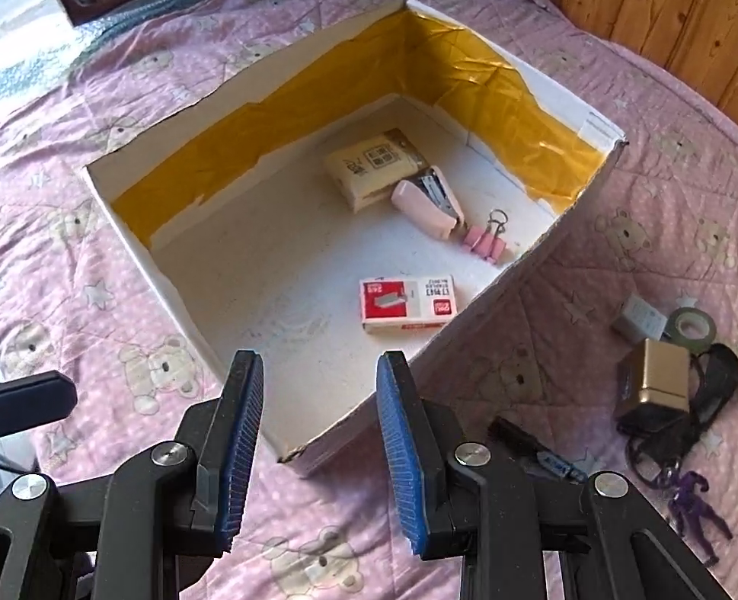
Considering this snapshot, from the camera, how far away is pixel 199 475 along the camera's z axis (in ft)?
0.252

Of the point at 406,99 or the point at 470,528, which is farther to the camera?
the point at 406,99

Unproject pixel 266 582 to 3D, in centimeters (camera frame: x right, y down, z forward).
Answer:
(-6.0, 18.8, 26.4)

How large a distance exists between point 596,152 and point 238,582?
15.49 inches

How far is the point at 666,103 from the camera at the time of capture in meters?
0.486

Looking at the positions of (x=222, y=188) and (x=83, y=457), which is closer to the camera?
(x=83, y=457)

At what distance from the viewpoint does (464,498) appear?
78mm

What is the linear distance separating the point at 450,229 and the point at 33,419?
1.040 feet

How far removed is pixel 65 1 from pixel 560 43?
713 millimetres

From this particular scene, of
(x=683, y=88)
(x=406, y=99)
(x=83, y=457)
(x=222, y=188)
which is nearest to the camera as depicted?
(x=83, y=457)

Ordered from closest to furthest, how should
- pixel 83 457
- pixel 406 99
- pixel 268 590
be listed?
pixel 268 590, pixel 83 457, pixel 406 99

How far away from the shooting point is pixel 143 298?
34.8 cm

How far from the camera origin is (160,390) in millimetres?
317

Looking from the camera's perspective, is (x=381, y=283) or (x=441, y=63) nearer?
(x=381, y=283)

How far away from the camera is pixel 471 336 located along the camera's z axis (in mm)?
348

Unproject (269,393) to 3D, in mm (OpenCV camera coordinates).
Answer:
(-69, 67, 323)

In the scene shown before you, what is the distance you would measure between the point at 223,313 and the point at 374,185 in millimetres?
158

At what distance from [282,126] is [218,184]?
0.073 metres

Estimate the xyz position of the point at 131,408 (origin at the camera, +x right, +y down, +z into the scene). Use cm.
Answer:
(-17.2, 8.4, 30.9)

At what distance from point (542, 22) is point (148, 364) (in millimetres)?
640

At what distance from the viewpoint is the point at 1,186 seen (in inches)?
15.34

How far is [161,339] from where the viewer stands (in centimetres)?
33.5

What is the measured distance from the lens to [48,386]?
127 mm
